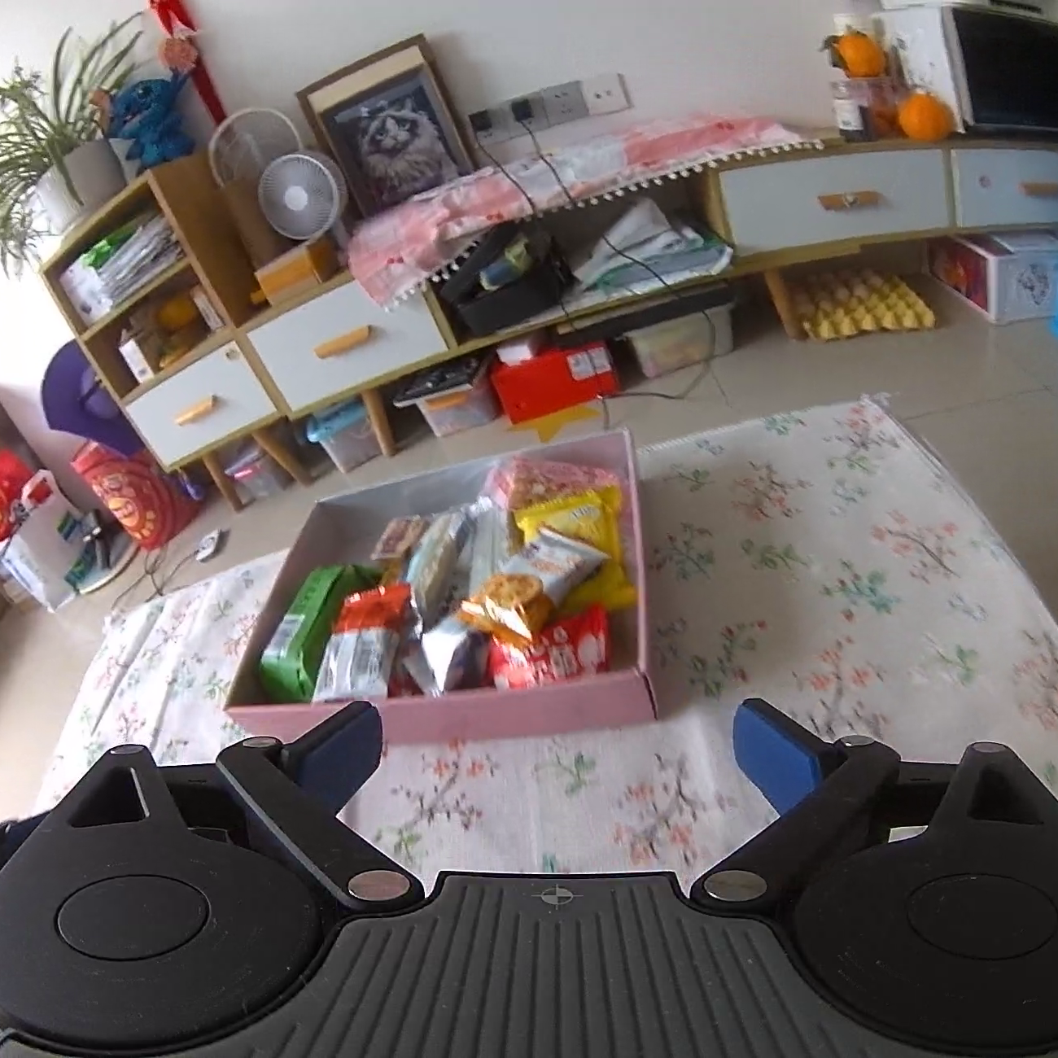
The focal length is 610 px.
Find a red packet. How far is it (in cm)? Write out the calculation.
Position in the image: (568, 648)
Endpoints: (489, 665), (609, 636)
Size in the image = √((609 - 489)² + (665 - 636)²) = 123 px
True size ≈ 6.1 cm
Depth = focal length × true size / size in the image = 610 × 6.1 / 123 = 30.3 cm
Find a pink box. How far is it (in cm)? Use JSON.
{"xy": [343, 526], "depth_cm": 45.5}
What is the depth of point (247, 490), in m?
1.324
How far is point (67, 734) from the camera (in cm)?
42.4
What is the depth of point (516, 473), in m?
0.381
